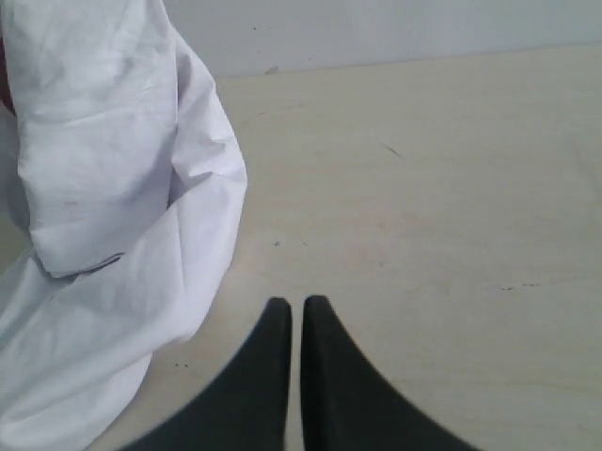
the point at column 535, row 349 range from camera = 27.9cm
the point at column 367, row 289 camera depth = 33.5cm
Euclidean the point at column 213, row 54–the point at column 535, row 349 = 54.6cm
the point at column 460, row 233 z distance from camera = 36.3cm
